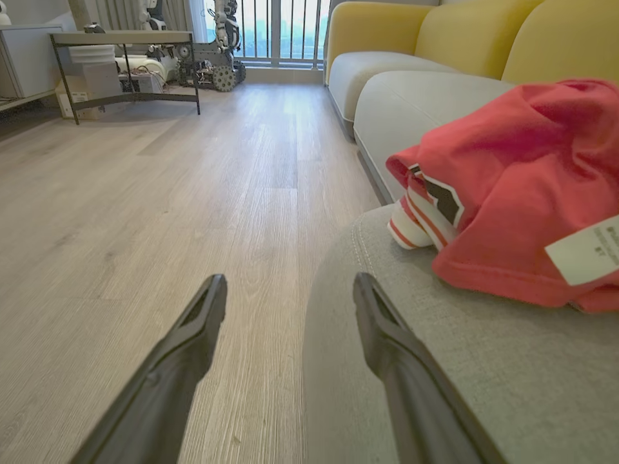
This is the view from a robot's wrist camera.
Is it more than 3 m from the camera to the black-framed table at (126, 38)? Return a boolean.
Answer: False
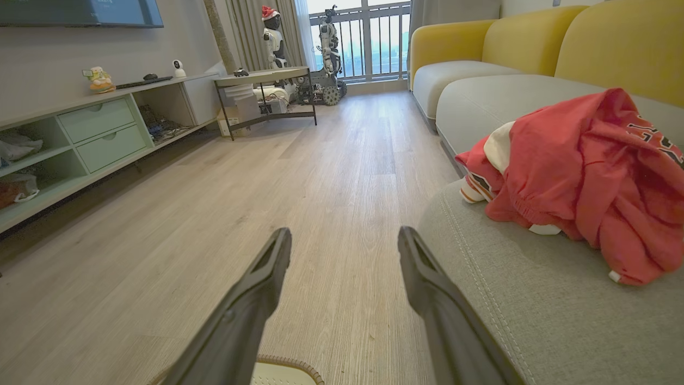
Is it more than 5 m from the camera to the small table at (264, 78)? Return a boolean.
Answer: False
